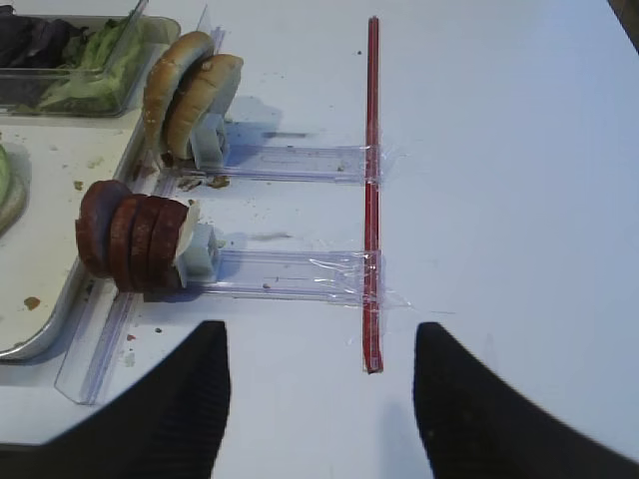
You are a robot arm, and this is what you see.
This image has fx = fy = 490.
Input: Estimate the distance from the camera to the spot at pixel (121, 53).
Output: 446 mm
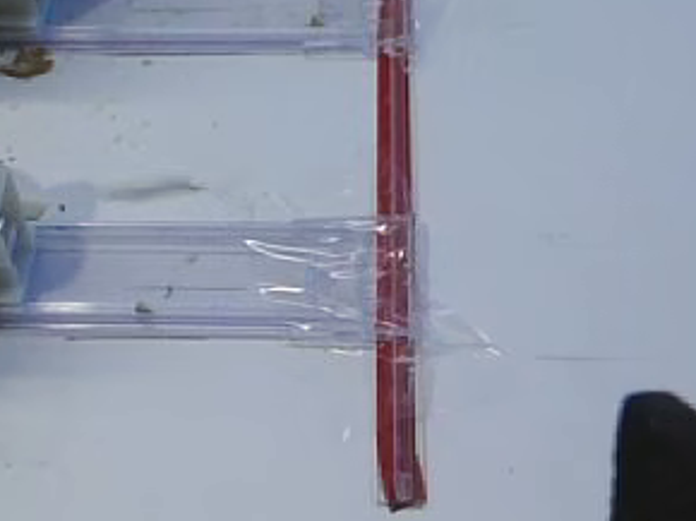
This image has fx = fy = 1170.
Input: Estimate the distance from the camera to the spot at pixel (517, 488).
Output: 308 mm
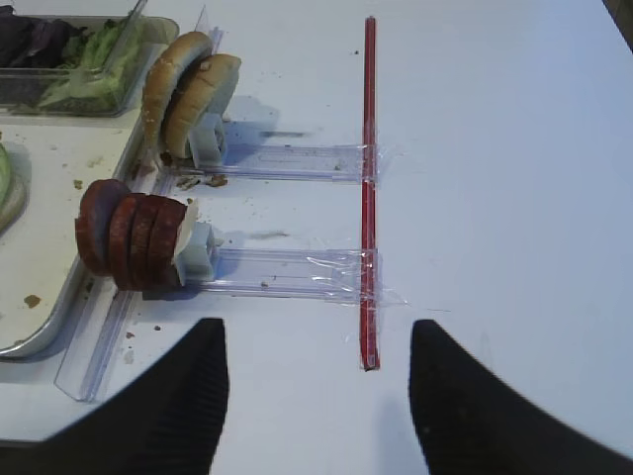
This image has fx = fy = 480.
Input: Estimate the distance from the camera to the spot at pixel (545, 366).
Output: 297 mm
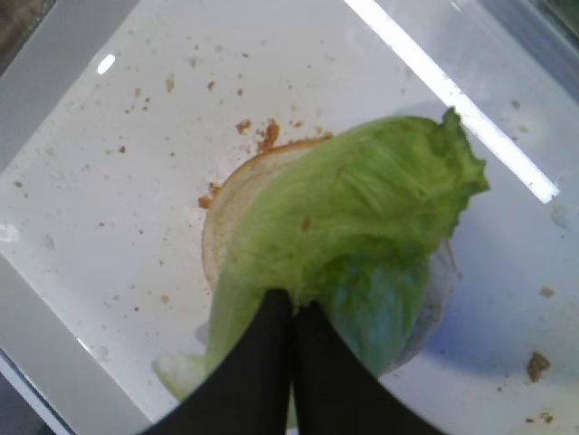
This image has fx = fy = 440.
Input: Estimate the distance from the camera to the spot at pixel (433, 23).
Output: 153 mm
